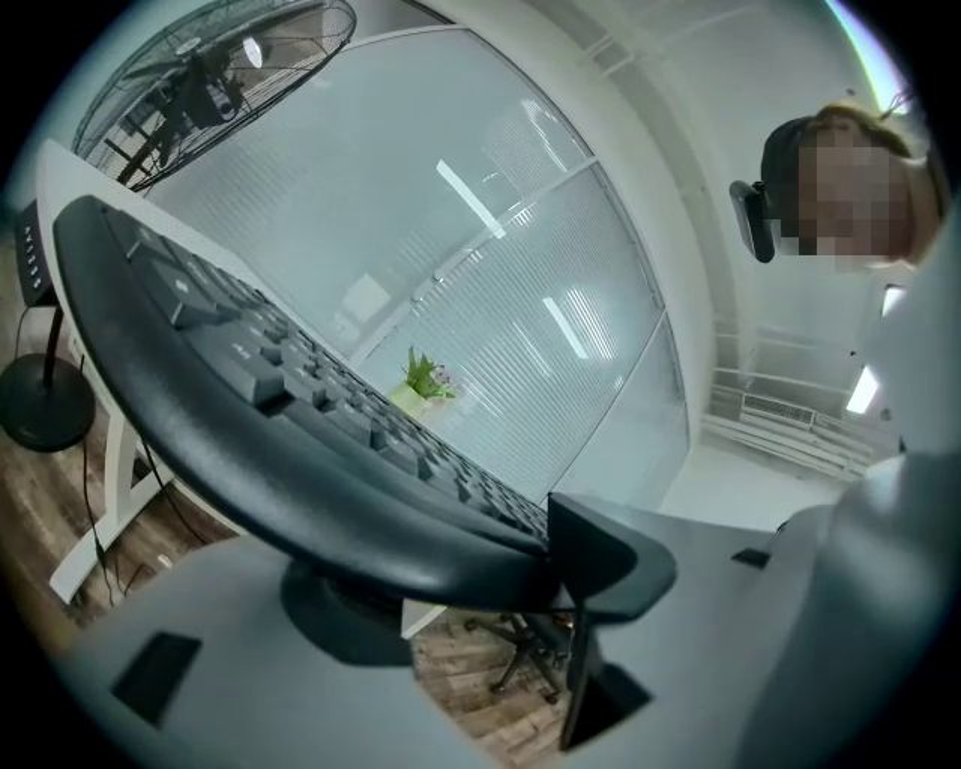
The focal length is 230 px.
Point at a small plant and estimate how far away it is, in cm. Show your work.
Position in the image: (428, 380)
Opposite edges: (408, 365), (456, 397)
Size in pixels = sqrt((456 - 408)^2 + (397 - 365)^2) = 58 px
Physical size: about 12.4 cm
Depth = focal length * physical size / size in pixels = 230 * 12.4 / 58 = 49.2 cm
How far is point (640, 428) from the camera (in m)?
1.382
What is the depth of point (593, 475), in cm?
123.0
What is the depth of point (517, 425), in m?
0.917
